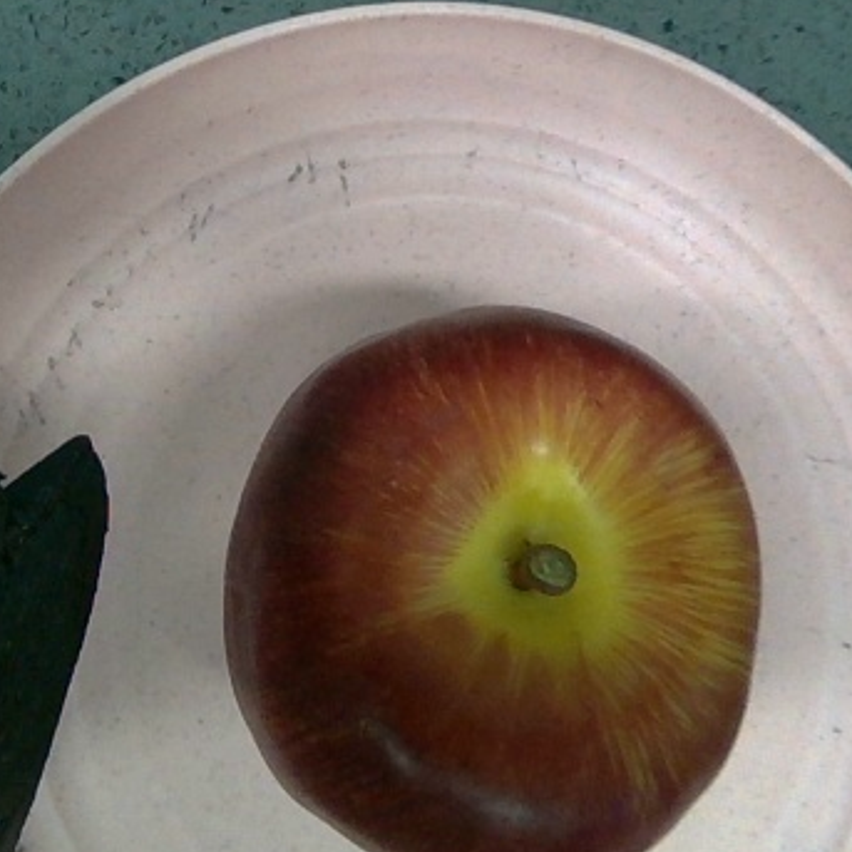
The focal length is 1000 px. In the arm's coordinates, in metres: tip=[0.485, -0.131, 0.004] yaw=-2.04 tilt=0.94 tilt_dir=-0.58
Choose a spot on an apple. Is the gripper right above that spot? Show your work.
Apple: at (495, 594)
Going straight down, the gripper lands at: (470, 519)
Error right in the picture ≈ 0.003 m
Error up in the picture ≈ -0.008 m
Picture right, in the arm's axes = (cos(yaw), sin(yaw)) = (cos(-2.04), sin(-2.04)) = (-0.452, -0.892)
Picture up, in the arm's axes = (-sin(yaw), cos(yaw)) = (0.892, -0.452)
Move = error right * picture right + error up * picture up = 0.003 * (-0.452, -0.892) + (-0.008) * (0.892, -0.452) = (-0.008, 0.001) m
Target = tip + move = (0.485, -0.131) + (-0.008, 0.001) = (0.477, -0.130) m
Length of the move = sqrt((-0.008)^2 + 0.001^2) = 0.008 m
Lined up (within 0.02 m)? 0.008 < 0.02, so yes
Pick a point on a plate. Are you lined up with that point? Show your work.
Plate: at (443, 160)
Going straight down, the gripper lands at: (470, 519)
Error right in the picture ≈ 0.006 m (as if seen from straight overhead; perspective puts the point's pixel left of the landing spot)
Error up in the picture ≈ 0.085 m
Picture right, in the arm's axes = (cos(yaw), sin(yaw)) = (cos(-2.04), sin(-2.04)) = (-0.452, -0.892)
Picture up, in the arm's axes = (-sin(yaw), cos(yaw)) = (0.892, -0.452)
Move = error right * picture right + error up * picture up = 0.006 * (-0.452, -0.892) + 0.085 * (0.892, -0.452) = (0.073, -0.044) m
Target = tip + move = (0.485, -0.131) + (0.073, -0.044) = (0.558, -0.175) m
Length of the move = sqrt(0.073^2 + (-0.044)^2) = 0.085 m
Lined up (within 0.02 m)? 0.085 >= 0.02, so no
